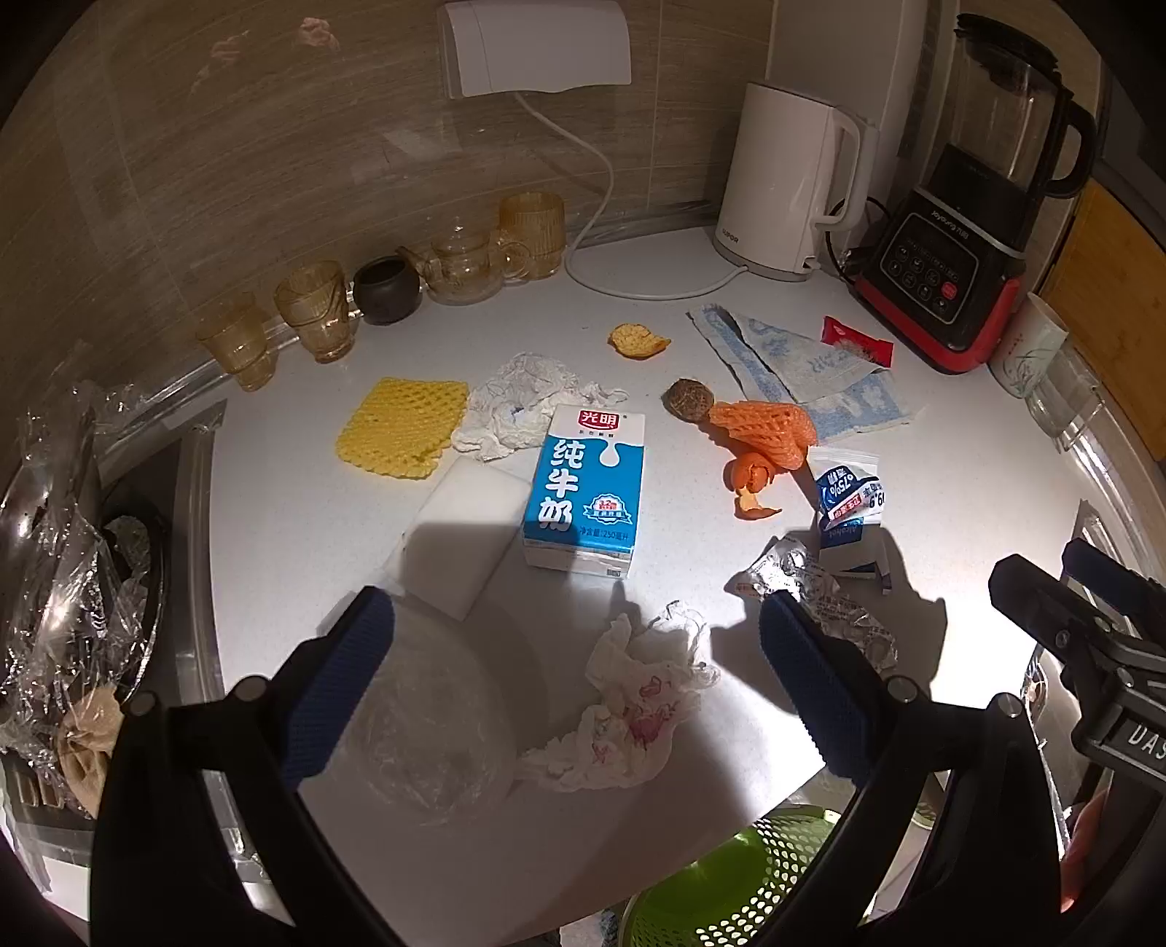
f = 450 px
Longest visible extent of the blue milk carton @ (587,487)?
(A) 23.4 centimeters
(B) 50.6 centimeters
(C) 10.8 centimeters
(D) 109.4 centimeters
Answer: C
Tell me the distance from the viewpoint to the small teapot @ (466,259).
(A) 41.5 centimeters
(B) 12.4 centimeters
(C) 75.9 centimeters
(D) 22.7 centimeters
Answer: A
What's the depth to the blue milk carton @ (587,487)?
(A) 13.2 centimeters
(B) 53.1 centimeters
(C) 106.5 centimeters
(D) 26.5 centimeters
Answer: D
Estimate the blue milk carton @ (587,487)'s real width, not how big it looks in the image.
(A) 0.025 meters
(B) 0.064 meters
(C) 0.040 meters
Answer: B
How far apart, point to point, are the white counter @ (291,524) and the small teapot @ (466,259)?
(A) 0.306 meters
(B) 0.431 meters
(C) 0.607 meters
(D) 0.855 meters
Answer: A
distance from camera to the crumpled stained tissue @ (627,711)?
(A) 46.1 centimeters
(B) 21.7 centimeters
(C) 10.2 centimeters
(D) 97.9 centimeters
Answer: B
